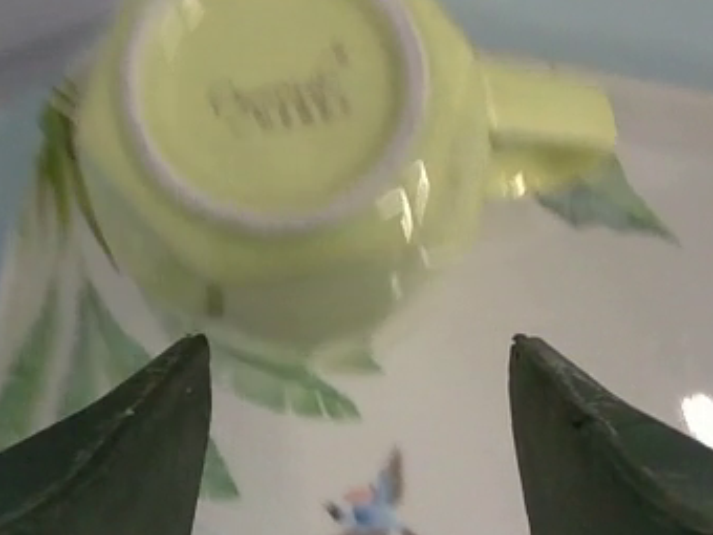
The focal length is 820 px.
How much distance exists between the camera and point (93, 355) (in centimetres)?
22.8

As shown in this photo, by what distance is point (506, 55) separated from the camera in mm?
246

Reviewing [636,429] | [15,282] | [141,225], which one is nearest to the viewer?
[636,429]

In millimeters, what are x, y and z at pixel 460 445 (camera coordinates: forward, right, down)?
(228, 29, 50)

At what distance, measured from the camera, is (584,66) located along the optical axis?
245 millimetres

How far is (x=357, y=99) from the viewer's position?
0.414 ft

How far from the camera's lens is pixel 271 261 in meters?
0.123

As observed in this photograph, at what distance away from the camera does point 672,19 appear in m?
0.252

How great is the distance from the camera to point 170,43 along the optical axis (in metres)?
0.125

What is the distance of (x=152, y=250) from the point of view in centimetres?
12.3

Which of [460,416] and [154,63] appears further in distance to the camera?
[460,416]

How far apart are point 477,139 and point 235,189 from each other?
43 mm

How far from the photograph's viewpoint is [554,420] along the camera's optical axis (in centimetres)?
11.3

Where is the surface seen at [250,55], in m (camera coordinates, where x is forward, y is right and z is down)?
(0.126, -0.016, -0.033)

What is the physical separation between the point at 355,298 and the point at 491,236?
0.356ft

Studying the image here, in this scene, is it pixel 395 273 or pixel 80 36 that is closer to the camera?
pixel 395 273

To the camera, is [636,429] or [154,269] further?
[154,269]

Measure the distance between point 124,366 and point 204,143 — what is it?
12.2 cm

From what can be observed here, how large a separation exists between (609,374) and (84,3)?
18.4 cm

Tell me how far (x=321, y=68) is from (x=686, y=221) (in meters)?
0.152

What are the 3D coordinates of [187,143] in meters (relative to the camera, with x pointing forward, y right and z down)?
(0.122, -0.025, -0.018)

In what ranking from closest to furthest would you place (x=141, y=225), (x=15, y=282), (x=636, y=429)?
(x=636, y=429), (x=141, y=225), (x=15, y=282)

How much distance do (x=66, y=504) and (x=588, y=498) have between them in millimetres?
58
